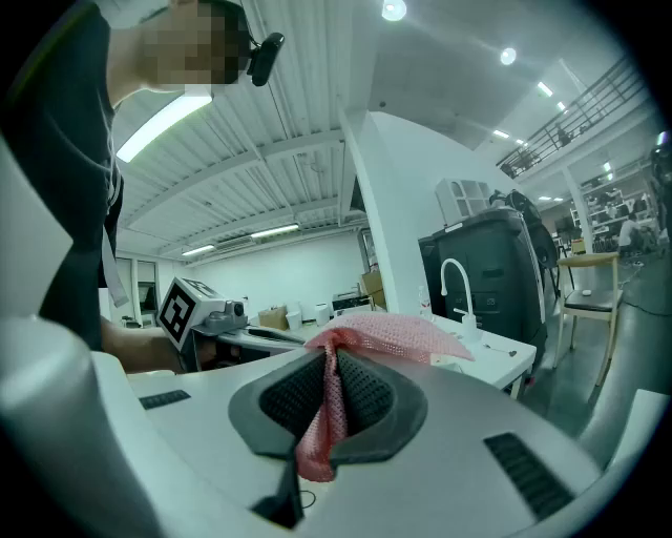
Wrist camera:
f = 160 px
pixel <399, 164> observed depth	2.13 m
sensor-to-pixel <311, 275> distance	4.50 m
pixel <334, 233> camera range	4.54 m
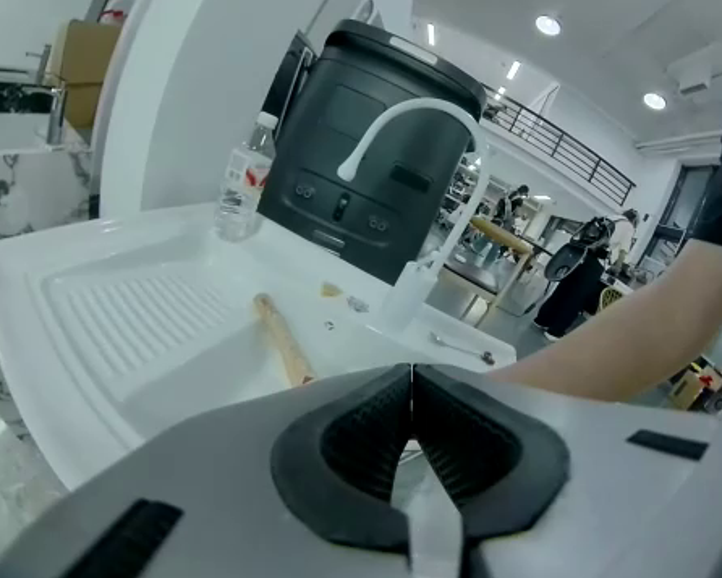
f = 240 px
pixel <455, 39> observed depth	3.37 m
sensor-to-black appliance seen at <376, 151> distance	0.60 m
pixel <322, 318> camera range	0.42 m
